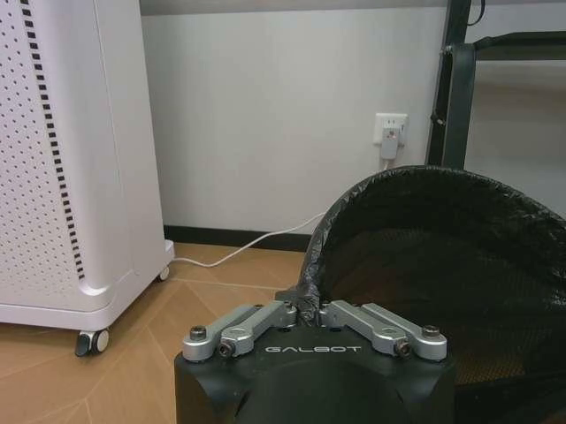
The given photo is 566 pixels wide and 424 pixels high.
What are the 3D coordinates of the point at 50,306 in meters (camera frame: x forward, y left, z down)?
(0.647, 0.442, 0.165)

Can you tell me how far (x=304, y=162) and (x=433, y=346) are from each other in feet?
3.052

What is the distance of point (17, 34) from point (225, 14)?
0.571m

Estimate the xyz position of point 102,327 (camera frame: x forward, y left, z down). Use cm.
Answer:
(65.8, 35.0, 20.8)

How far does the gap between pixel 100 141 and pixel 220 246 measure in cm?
59.3

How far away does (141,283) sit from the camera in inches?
30.75

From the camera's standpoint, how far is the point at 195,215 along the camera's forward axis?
1.148 metres

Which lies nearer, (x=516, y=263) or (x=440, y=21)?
(x=516, y=263)

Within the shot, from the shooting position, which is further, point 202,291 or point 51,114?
point 202,291

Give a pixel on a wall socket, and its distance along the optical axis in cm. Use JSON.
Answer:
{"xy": [389, 120], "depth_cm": 95.1}

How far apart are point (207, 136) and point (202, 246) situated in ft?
1.168

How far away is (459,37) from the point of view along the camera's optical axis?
75.6 cm

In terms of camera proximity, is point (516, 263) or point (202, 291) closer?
point (516, 263)

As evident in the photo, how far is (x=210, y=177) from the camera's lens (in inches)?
43.02

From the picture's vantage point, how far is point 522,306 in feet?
0.815

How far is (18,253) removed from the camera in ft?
2.014

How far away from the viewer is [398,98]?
93.7 cm

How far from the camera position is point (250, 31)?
0.931m
